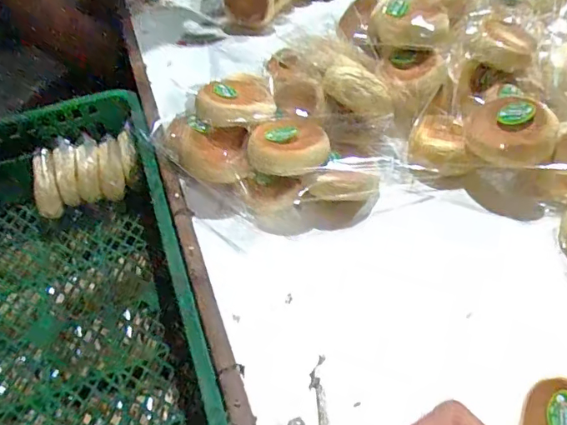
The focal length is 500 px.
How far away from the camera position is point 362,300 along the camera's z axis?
520 mm

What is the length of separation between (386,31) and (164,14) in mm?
435

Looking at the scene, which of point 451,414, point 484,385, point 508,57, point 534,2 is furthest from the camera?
point 534,2

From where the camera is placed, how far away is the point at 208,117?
1.891ft

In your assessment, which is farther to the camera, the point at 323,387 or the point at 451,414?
the point at 323,387

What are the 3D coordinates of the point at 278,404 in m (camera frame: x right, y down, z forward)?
(-0.004, 0.175, 0.454)

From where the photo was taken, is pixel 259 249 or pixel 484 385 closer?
pixel 484 385

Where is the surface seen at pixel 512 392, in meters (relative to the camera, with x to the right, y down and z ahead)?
(0.203, 0.159, 0.439)

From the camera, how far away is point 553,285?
508 millimetres

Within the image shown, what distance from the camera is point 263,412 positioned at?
44.8 cm

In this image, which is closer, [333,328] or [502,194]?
[333,328]

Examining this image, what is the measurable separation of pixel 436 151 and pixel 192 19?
1.814 ft

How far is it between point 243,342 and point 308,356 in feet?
0.21

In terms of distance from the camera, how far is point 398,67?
655mm

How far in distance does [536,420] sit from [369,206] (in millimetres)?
278

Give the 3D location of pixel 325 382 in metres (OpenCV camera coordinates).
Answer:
(0.040, 0.159, 0.466)

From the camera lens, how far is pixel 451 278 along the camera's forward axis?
20.84 inches

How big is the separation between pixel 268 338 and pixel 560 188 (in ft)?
1.22

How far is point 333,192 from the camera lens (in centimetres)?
57.6

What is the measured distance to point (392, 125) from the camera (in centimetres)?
59.9

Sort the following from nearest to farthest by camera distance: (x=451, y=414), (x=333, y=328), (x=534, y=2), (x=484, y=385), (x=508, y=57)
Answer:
1. (x=451, y=414)
2. (x=484, y=385)
3. (x=333, y=328)
4. (x=508, y=57)
5. (x=534, y=2)

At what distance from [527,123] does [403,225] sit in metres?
0.17

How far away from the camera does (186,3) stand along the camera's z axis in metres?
0.94
